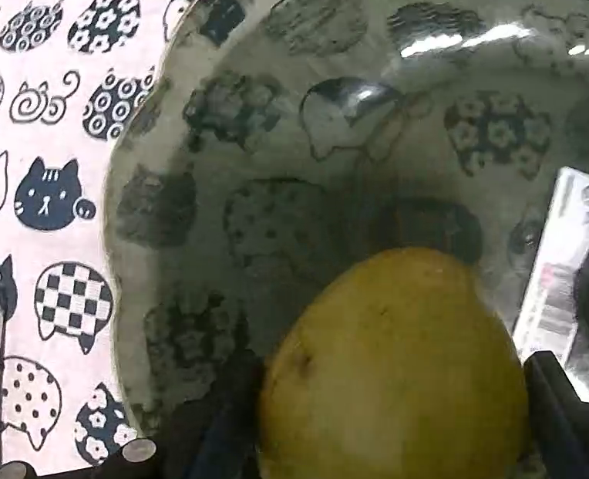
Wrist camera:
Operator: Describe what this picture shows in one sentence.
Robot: A dark gripper is around a yellow-green fruit over a see-through, wavy-edged dish, which sits on a pale cloth printed with dark cartoon cats, with a white barcode label at the right.
Operator: From where the camera stands, is the spot at pixel (478, 463) or the spot at pixel (68, 10) closer? Format: JSON
Robot: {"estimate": "spot at pixel (478, 463)"}
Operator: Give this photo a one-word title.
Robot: Fruit
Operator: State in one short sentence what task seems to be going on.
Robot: A gripper seems to be picking up a yellow-green fruit from a dish or placing it there.
Operator: Is the camera more than 9 centimetres away from the spot at pixel (239, 298)? Format: JSON
Robot: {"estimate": true}
Operator: Distance of the yellow-green pear at pixel (394, 406) from the lens in centimeters? Format: JSON
Robot: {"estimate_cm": 8.4}
